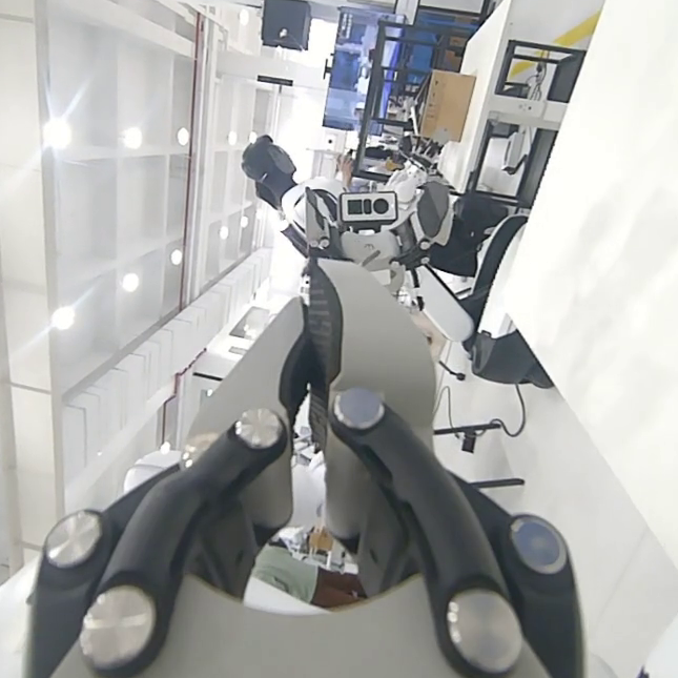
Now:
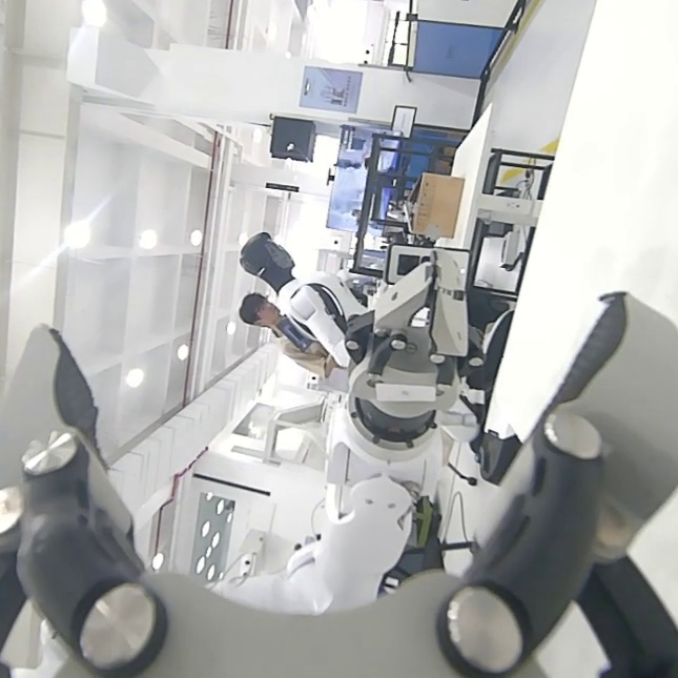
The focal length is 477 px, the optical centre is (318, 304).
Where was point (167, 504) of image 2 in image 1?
[170, 399]
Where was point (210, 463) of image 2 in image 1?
[209, 362]
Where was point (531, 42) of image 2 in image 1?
out of view
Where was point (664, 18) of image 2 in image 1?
out of view
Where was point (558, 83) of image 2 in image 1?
out of view
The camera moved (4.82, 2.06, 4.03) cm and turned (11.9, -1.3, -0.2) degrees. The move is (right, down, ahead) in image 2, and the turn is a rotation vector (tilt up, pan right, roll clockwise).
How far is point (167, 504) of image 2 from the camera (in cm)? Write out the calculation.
Same point in image 1: (170, 399)
Lens distortion: small
Without the rotation = (170, 399) rotated by (-11.9, 1.3, 0.2) degrees = (172, 506)
Parallax in x = 172 - 167 = 5 px, too small to triangulate
Depth ≈ 639.2 cm
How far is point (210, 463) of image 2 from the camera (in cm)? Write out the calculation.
Same point in image 1: (209, 362)
Lens distortion: small
Without the rotation = (209, 362) rotated by (-11.9, 1.3, 0.2) degrees = (215, 466)
Parallax in x = 215 - 210 = 5 px, too small to triangulate
Depth ≈ 628.7 cm
